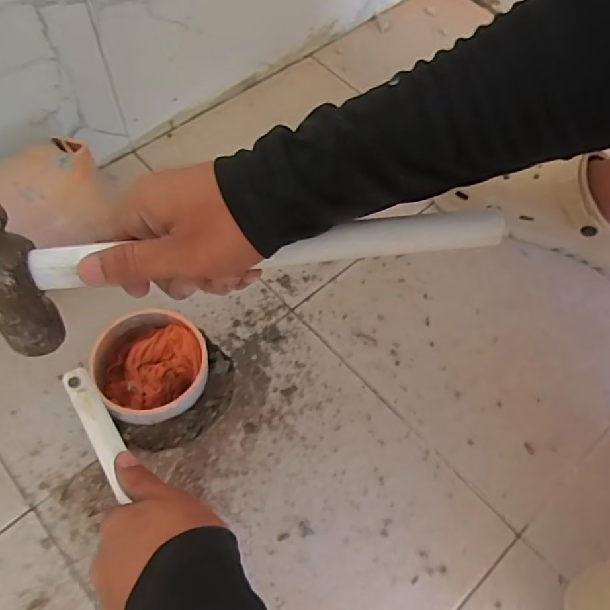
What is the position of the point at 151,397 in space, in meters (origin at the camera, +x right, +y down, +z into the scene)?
(-0.148, 0.089, 0.499)

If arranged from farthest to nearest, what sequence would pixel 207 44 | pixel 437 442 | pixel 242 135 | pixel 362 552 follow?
pixel 242 135, pixel 207 44, pixel 437 442, pixel 362 552

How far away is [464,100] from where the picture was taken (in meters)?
0.279

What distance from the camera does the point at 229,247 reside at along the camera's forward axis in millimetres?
283

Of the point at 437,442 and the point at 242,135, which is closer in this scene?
the point at 437,442

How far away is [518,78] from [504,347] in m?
0.328

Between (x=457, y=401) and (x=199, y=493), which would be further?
(x=457, y=401)

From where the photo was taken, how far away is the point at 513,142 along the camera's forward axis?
28.8cm

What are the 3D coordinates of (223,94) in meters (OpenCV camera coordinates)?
(-0.108, -0.275, 0.697)

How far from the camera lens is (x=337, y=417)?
49.7 cm

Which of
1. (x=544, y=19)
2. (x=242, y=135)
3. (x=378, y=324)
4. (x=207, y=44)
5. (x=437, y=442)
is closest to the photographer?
(x=544, y=19)

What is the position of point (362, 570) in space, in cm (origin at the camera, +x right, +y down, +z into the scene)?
(4.8, 22.2, 43.0)

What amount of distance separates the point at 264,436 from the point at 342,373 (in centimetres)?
9.9

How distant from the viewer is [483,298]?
57.1 cm

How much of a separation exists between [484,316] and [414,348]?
8.8 centimetres

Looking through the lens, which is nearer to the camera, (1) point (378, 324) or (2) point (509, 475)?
(2) point (509, 475)

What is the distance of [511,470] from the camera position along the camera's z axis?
480 mm

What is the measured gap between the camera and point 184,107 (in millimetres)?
666

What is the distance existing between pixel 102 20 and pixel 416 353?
1.497 ft

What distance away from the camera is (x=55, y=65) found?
0.520 m

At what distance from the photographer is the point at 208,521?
305 mm

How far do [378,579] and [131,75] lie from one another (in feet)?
1.871

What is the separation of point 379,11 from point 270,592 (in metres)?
0.790
